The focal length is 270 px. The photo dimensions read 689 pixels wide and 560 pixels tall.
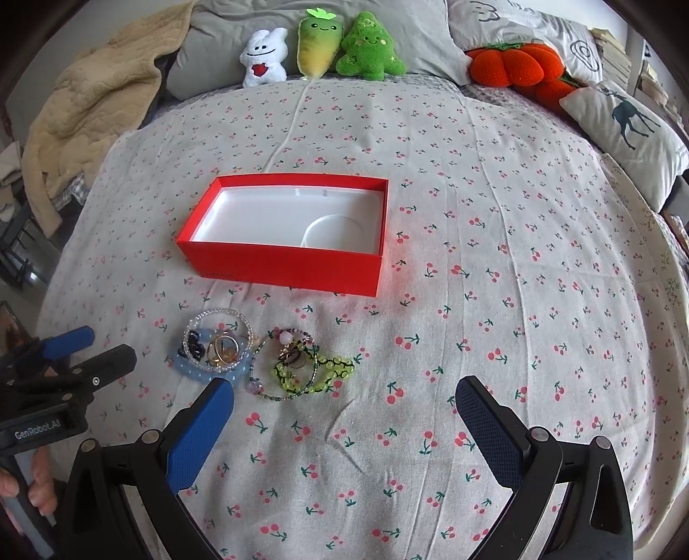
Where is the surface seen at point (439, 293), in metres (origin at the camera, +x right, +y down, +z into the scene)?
(0.081, -0.009, 0.220)

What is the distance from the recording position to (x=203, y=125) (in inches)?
14.41

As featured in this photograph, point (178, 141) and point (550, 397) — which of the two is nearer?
point (550, 397)

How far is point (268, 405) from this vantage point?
184mm

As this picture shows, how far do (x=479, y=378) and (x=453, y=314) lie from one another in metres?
0.058

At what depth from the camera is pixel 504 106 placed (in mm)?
402

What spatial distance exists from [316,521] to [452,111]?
55.7 centimetres

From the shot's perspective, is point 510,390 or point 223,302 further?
point 223,302

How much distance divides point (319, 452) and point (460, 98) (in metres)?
0.581

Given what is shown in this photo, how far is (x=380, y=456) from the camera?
6.25 inches

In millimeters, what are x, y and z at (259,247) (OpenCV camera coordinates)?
(-63, -41, 185)

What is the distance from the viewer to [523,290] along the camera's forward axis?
0.711 feet

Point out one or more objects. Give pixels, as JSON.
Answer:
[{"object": "orange plush", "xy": [512, 64]}, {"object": "clear bead bracelet", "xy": [215, 313]}, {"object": "blue bead bracelet", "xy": [189, 368]}, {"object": "beige blanket", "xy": [86, 112]}]

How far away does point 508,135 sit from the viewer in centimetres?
32.7

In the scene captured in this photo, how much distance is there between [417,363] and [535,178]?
1.177 feet

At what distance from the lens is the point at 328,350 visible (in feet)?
0.669

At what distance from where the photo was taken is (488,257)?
237 mm

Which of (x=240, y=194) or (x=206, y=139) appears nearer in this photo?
(x=240, y=194)
